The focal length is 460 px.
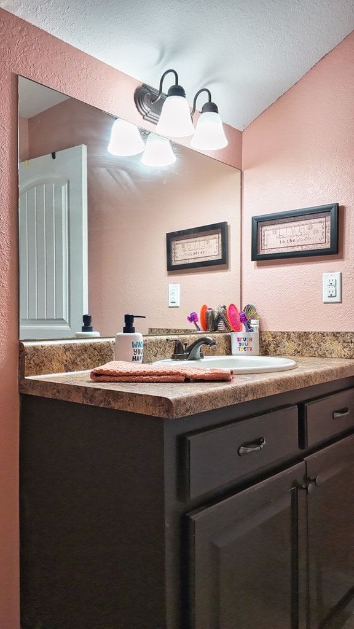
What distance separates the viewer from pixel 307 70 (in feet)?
5.83

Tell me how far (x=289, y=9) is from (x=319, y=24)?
0.15m

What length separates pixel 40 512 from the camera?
1141 mm

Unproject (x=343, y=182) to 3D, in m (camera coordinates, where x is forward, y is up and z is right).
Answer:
(1.70, 0.49, 0.62)

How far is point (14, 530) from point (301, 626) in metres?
0.78

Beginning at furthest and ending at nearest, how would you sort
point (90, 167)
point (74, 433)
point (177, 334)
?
1. point (177, 334)
2. point (90, 167)
3. point (74, 433)

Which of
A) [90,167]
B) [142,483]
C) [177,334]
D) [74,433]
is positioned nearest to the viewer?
[142,483]

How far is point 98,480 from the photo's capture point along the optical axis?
38.2 inches

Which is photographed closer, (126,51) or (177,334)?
(126,51)

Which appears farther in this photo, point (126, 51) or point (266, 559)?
point (126, 51)

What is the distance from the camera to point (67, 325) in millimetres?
1319

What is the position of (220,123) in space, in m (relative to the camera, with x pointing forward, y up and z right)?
(1.74, 0.73, 0.17)

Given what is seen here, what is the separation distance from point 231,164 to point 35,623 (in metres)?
1.76

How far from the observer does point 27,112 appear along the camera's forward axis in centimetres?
121

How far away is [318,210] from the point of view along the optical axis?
1755mm

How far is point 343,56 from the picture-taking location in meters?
1.69

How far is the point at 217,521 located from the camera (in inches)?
35.2

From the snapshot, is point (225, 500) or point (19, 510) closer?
point (225, 500)

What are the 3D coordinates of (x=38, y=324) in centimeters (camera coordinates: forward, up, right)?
(123, -3, -37)

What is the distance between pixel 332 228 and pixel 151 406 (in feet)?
3.90

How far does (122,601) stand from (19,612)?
0.47 meters

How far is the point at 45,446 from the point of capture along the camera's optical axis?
1122 millimetres

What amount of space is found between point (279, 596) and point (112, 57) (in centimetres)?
158
